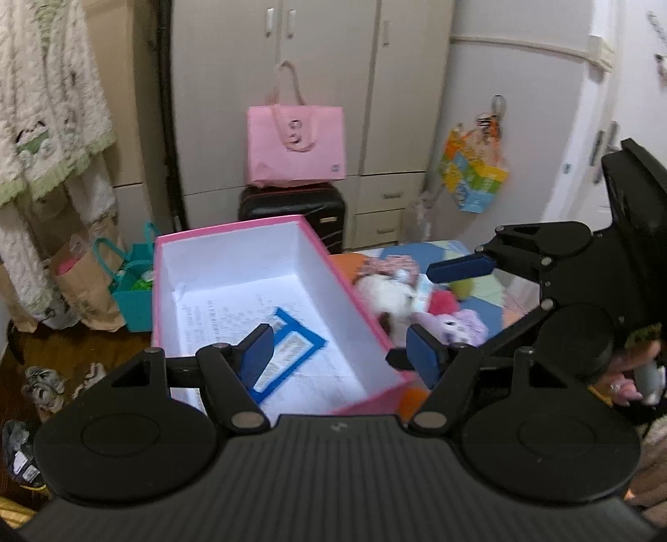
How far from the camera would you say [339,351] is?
0.384 meters

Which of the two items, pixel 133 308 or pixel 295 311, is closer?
pixel 295 311

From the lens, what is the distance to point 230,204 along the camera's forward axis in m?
1.106

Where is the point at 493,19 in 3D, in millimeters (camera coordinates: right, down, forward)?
(578, -875, 782)

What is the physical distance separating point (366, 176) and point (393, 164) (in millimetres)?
132

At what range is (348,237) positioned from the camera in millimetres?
1432

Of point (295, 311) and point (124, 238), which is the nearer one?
point (295, 311)

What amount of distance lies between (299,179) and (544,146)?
0.792m

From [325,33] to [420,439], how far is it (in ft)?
3.690

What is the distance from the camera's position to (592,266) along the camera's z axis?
0.136 metres

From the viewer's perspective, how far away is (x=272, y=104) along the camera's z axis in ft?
3.096

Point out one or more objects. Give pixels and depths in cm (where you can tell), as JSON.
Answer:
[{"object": "black suitcase", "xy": [292, 208]}, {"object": "pink bag", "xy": [296, 146], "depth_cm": 95.3}]

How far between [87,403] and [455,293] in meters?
0.493

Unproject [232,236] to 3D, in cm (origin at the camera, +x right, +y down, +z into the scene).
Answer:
(-14.3, -2.9, 41.1)

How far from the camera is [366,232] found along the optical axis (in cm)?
145.7

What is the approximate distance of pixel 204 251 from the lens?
1.327 ft

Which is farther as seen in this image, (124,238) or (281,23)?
(124,238)

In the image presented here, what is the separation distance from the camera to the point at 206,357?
9.1 centimetres
